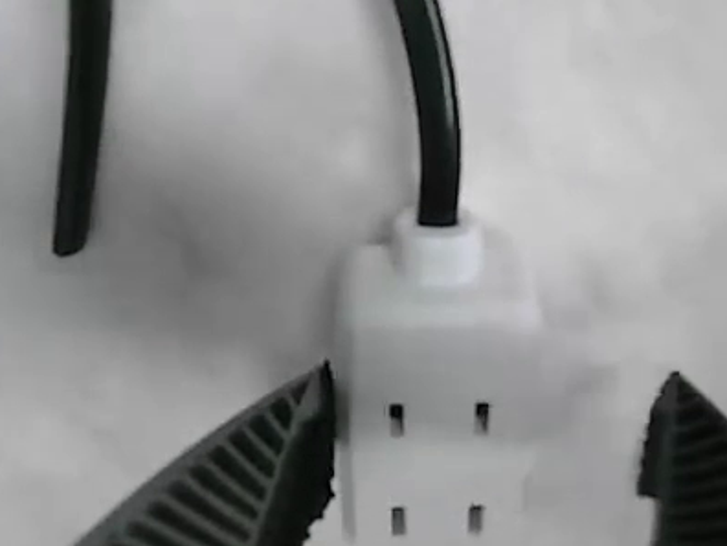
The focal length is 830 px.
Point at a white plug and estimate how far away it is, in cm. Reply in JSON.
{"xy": [436, 361], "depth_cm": 11.4}
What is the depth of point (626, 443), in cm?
15.2
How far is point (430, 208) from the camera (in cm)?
11.4
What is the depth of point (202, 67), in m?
0.11
